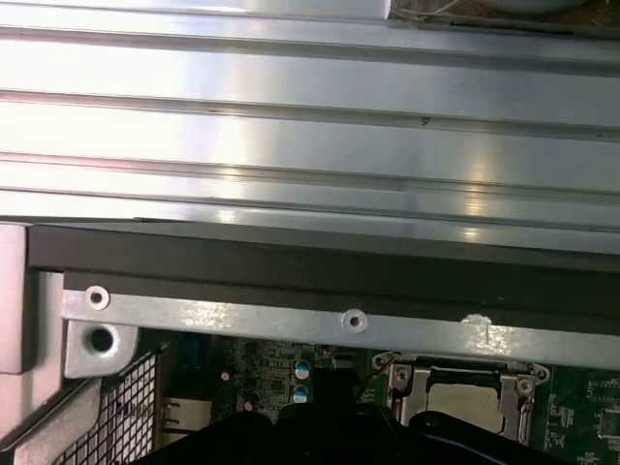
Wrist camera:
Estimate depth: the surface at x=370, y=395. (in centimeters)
22.7cm
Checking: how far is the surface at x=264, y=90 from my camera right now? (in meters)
0.238m
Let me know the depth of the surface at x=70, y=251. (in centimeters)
7.4cm
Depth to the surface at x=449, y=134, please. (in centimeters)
24.4cm
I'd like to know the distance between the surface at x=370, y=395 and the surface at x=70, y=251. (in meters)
0.197m
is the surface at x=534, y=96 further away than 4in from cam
Yes
